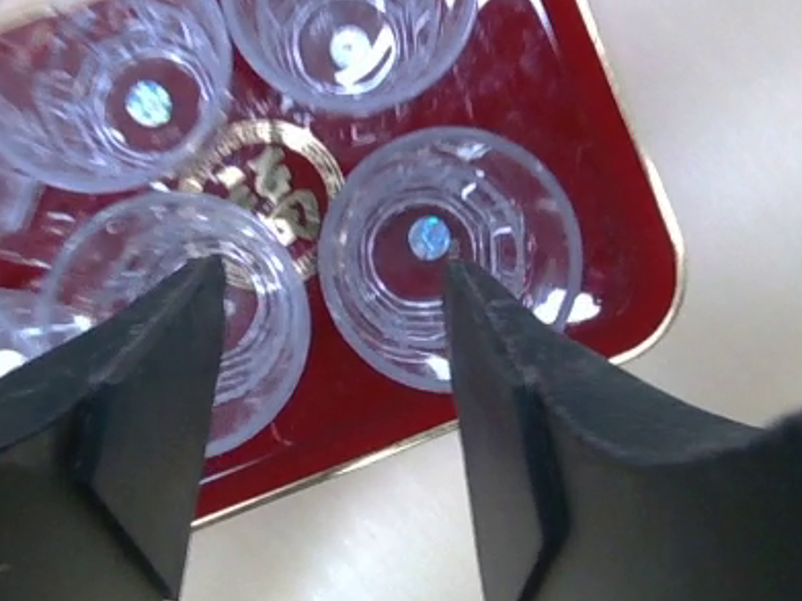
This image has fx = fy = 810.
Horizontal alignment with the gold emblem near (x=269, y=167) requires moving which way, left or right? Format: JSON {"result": "left"}
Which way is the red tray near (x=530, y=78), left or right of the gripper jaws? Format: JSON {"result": "right"}
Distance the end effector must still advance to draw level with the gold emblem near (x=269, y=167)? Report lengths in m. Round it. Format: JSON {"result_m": 0.09}
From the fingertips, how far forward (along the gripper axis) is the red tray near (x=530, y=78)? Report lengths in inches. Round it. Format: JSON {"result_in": 5}
